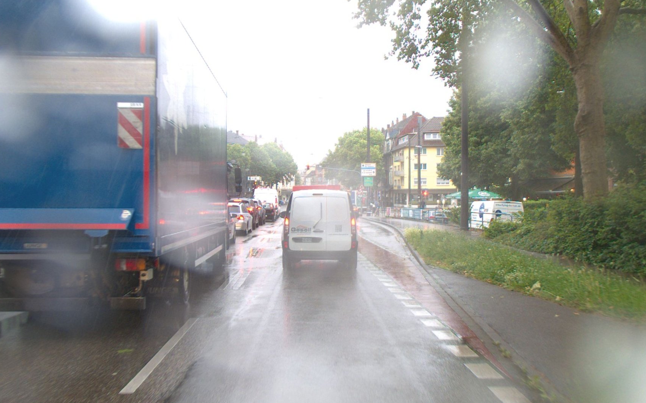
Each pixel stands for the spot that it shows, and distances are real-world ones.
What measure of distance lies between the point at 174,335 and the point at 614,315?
5.49 meters

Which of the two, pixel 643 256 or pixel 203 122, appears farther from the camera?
pixel 643 256

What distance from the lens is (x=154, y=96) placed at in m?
6.58

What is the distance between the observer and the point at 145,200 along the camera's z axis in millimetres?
6537

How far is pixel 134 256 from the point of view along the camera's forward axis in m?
6.53

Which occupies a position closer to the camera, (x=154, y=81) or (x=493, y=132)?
(x=154, y=81)

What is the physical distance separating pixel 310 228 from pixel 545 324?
6.65m

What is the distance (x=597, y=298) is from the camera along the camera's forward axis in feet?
28.2

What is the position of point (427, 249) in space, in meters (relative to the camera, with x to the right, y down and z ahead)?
(2.95, 1.30, 17.20)

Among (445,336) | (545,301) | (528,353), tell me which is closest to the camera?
(528,353)

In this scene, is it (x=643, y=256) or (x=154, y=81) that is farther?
(x=643, y=256)

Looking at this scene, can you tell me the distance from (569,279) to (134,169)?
696 centimetres

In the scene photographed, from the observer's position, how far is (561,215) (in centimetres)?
1634

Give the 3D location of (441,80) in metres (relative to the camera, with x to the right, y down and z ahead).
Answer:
(4.48, -4.40, 23.16)

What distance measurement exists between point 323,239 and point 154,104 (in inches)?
289

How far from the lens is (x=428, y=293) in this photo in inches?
408

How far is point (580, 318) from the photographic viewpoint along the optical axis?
309 inches

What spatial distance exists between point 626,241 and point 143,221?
421 inches

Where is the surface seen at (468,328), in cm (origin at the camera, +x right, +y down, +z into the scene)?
(177, 147, 742)

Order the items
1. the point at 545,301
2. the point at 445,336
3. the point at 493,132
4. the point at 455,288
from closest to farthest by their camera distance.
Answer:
1. the point at 445,336
2. the point at 545,301
3. the point at 455,288
4. the point at 493,132

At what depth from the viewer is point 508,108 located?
1604 inches

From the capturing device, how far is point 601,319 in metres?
7.65

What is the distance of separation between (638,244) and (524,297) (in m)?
4.74
